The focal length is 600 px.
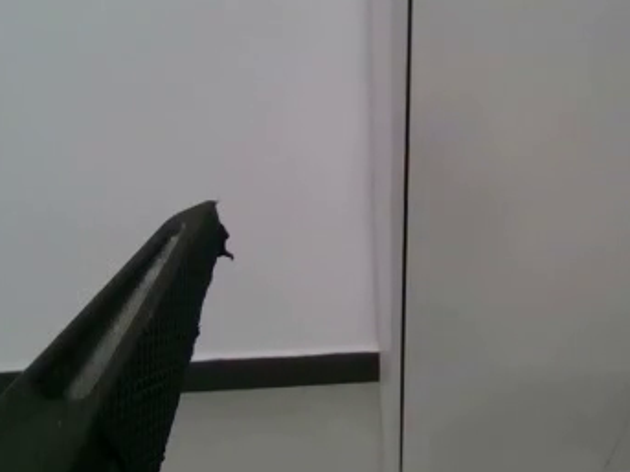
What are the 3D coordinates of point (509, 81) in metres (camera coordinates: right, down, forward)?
(0.102, -0.081, 0.305)

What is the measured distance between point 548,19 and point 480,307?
203 mm

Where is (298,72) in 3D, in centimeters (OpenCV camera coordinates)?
(-1.5, -14.8, 55.1)

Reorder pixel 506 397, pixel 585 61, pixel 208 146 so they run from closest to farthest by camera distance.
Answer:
pixel 585 61 → pixel 506 397 → pixel 208 146

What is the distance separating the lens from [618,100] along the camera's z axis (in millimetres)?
312

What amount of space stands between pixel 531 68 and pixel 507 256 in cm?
13.0

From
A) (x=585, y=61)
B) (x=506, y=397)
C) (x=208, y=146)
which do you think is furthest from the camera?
(x=208, y=146)

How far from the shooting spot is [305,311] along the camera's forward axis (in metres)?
0.727

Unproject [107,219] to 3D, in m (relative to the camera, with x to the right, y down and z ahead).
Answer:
(-0.212, -0.017, 0.648)

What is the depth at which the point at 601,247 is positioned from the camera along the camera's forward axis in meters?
0.379

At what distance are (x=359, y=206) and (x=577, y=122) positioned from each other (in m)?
0.331

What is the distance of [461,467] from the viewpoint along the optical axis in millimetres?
556

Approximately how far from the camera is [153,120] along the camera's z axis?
58.2cm

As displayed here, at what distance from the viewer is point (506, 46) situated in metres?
0.293

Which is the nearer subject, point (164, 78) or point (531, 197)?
point (531, 197)

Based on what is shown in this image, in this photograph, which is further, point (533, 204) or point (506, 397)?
point (506, 397)

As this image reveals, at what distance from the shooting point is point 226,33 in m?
0.534

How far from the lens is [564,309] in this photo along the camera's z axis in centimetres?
41.6

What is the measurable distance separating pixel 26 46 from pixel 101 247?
21.4 cm

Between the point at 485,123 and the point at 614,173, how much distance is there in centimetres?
9.3

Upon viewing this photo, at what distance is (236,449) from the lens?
2.459 feet

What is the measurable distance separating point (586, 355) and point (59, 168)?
0.513m
